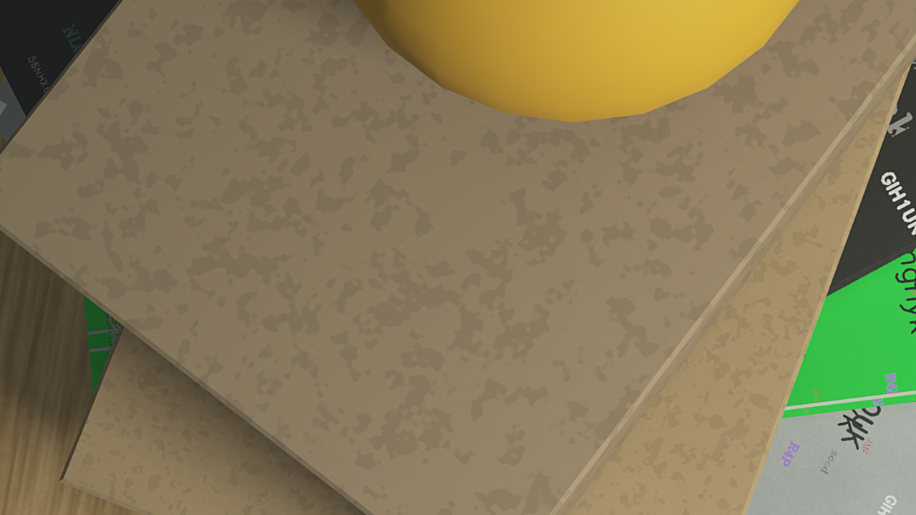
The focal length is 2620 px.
Operator: From the camera's point of view, which is nearer: pixel (293, 466) or pixel (14, 122)?
Robot: pixel (293, 466)
Operator: How far is it from pixel (122, 12) over to pixel (201, 503), in inches? Just the number.
Robot: 3.5
Operator: How far does the camera sit from pixel (235, 67), in inches? Just the number.
Robot: 17.4
Operator: Looking at this photo, what's the depth of pixel (122, 12), in inches? Just the number.
Robot: 17.5
